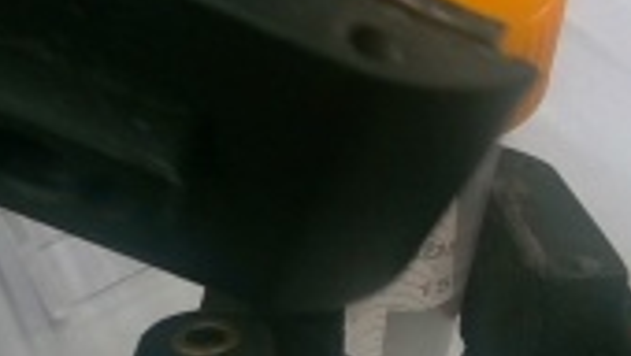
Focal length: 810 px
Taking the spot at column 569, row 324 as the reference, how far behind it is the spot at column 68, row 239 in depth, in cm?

Around 16.0 cm

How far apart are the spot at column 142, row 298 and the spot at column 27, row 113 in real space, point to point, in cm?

Around 18.1 cm

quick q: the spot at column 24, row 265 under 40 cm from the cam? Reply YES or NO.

YES

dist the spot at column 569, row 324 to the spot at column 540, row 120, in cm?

Around 19.2 cm

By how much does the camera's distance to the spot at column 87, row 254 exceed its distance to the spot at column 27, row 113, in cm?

Around 18.5 cm

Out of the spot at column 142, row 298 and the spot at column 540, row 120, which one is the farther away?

The spot at column 540, row 120

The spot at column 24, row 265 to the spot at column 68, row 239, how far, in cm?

Around 1.4 cm

